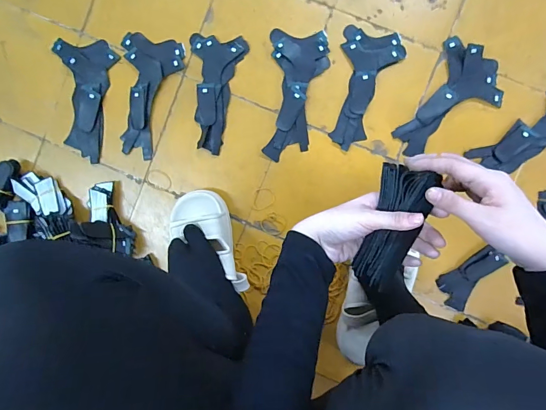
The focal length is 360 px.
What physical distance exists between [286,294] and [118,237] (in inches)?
14.27

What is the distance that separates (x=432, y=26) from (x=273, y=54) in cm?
27.1

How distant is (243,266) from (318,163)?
0.734ft

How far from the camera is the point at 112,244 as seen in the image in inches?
23.40

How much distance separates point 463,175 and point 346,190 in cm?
29.5

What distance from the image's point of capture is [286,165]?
0.636 metres

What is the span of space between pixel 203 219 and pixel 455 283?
1.462ft

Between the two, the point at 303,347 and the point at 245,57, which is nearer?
the point at 303,347

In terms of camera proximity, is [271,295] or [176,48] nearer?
[271,295]

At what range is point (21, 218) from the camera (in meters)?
0.627

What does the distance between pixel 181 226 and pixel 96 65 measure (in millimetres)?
319

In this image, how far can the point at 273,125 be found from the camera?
62.4 centimetres

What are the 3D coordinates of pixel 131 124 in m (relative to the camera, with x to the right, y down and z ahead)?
(-0.248, -0.141, 0.637)

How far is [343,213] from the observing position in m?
0.387

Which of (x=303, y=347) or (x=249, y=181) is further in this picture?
(x=249, y=181)

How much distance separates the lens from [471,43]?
1.972ft

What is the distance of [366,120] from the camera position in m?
0.620

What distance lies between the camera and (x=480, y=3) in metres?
0.600

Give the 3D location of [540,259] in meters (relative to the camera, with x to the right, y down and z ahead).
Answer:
(0.231, 0.047, 0.314)

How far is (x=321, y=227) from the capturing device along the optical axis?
0.393m

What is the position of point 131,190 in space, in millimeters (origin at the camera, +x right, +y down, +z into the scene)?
(-254, -26, 651)
